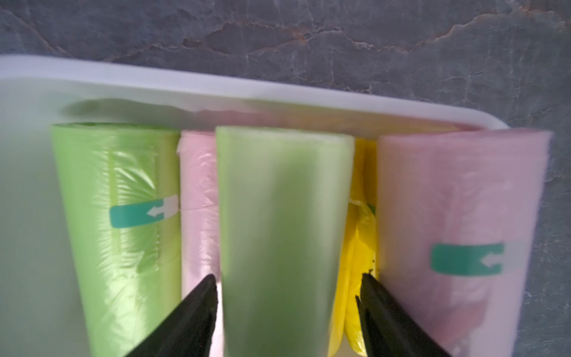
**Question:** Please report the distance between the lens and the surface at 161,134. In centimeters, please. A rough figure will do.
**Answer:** Looks like 9 centimeters.

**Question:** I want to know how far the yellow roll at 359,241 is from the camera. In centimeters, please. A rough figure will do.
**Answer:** That's 10 centimeters.

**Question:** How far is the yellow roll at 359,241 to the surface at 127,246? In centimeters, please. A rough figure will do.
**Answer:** Around 11 centimeters, point to point.

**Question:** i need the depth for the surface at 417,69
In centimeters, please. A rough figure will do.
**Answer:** That's 14 centimeters.

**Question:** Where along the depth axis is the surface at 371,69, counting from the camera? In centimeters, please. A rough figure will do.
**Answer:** The camera is 14 centimeters from the surface at 371,69.

